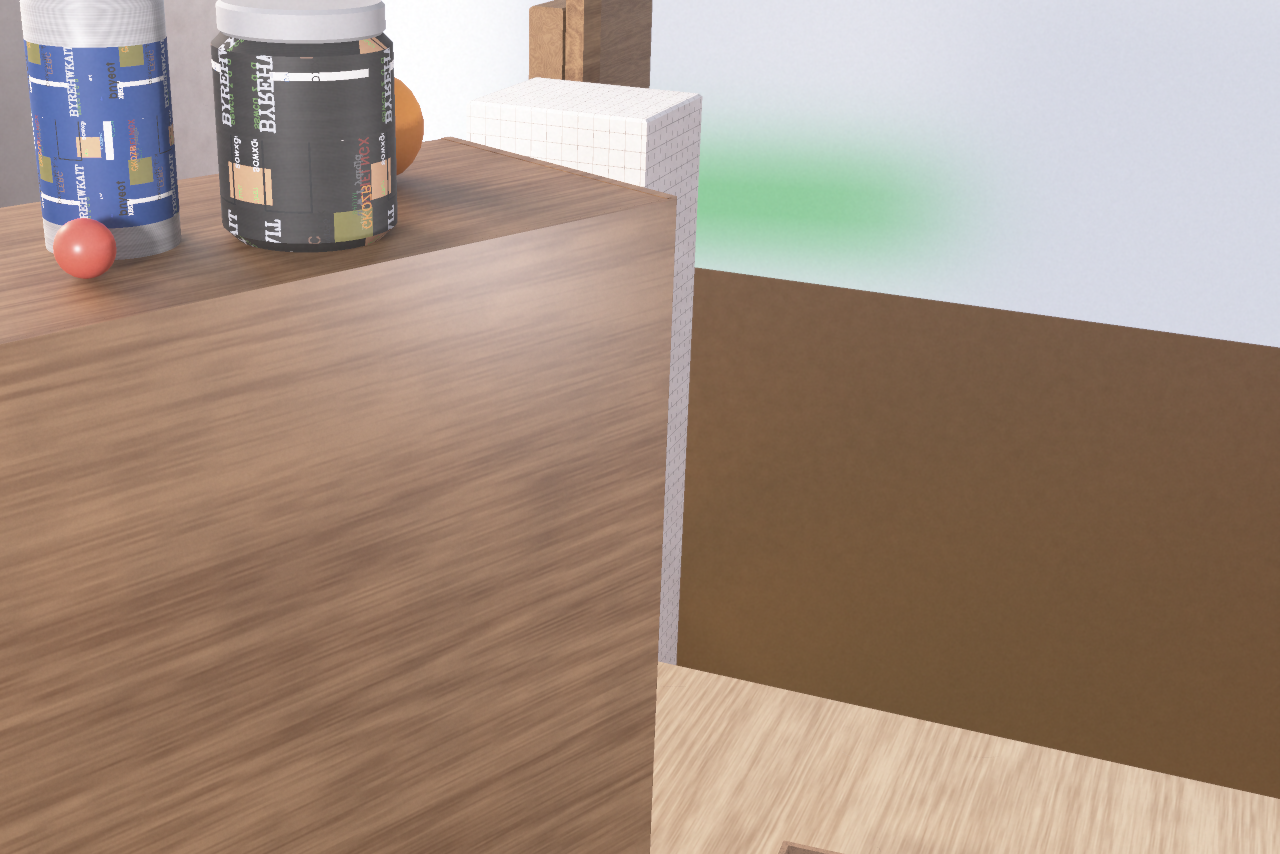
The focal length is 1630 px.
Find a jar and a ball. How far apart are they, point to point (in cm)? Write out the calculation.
Jar: at (305, 123), depth ≈ 74.9 cm
Ball: at (84, 248), depth ≈ 71.1 cm
Gap in the image plane ≈ 10.8 cm
Depth gap = 74.9 - 71.1 = 3.8 cm
Straight-line distance = √(gap in the image plane² + depth gap²) = √(10.8² + 3.8²) = 11.4 cm
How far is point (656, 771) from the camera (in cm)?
147.6
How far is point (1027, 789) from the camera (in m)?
1.47
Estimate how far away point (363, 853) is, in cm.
87.0
